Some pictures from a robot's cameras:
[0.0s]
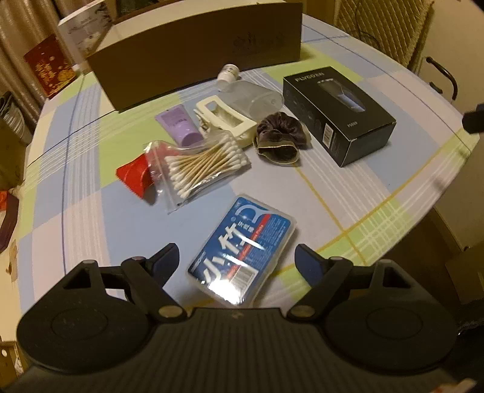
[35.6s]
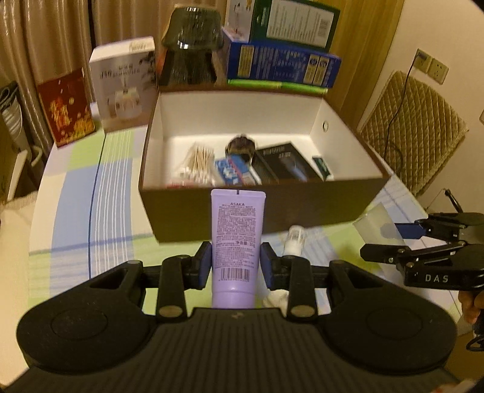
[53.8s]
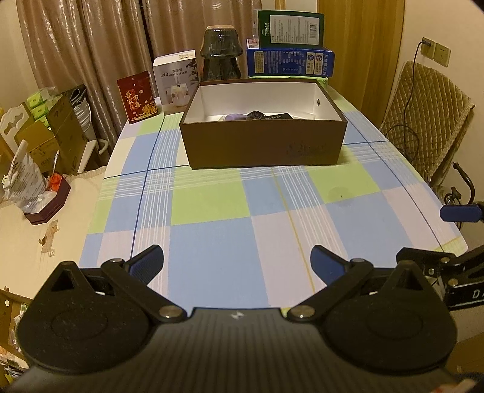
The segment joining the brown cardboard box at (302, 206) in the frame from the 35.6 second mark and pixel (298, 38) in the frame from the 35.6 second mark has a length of 377 millimeters.
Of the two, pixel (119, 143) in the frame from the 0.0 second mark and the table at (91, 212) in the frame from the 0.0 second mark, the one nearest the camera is the table at (91, 212) in the frame from the 0.0 second mark.
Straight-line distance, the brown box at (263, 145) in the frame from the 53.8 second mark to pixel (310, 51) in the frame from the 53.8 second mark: 392 millimeters.
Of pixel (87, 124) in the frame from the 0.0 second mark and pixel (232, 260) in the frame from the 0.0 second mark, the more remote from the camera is pixel (87, 124) in the frame from the 0.0 second mark.
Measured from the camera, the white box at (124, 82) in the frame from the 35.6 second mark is 362 millimeters away.
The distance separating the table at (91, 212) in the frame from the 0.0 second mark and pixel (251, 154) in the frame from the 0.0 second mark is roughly 204 millimeters.
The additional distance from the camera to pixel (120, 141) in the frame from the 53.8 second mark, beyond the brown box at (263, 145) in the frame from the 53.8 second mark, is 156 millimeters.
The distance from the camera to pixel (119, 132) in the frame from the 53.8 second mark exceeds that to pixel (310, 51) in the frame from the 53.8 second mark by 1011 millimeters.
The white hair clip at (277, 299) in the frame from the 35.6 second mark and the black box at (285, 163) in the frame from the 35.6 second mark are 217 millimeters apart.
